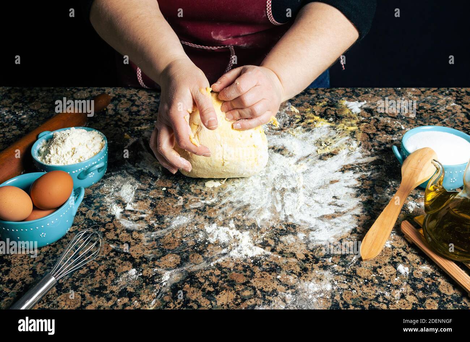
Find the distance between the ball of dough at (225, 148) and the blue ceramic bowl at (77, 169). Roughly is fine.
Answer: ~20 centimetres.
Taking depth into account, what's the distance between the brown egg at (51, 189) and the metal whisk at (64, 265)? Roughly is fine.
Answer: ~9 centimetres.
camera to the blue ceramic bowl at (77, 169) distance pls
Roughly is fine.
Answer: ~70 centimetres.
